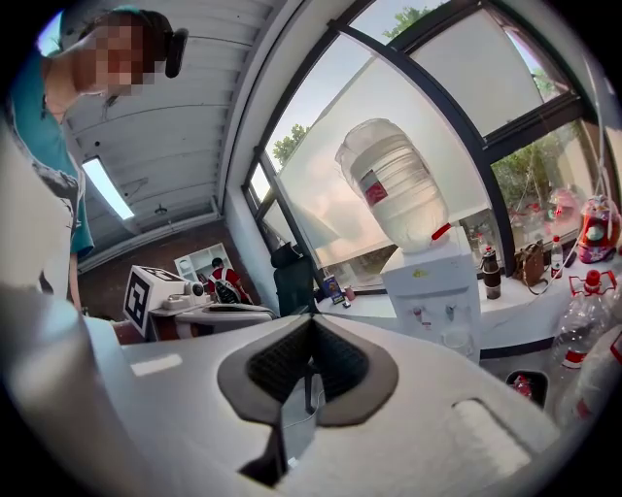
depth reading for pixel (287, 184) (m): 1.7
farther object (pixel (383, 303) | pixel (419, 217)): pixel (383, 303)
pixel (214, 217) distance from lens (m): 2.8
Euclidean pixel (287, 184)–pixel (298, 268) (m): 1.0
